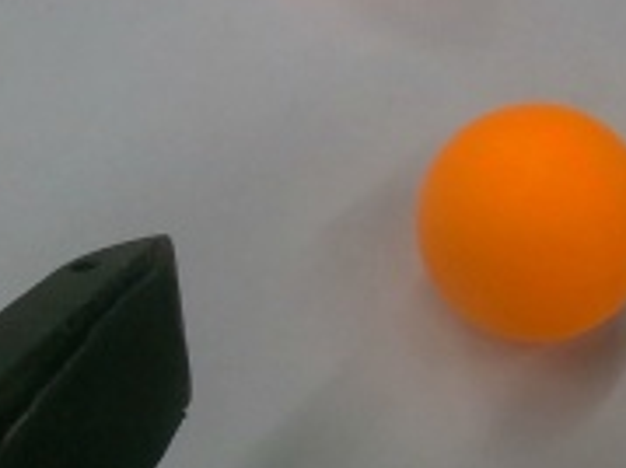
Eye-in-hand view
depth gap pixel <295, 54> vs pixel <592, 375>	5cm.
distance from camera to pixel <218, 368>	14cm.
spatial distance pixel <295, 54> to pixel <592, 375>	10cm.
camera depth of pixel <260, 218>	16cm.
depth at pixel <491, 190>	11cm.
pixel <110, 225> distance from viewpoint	16cm.
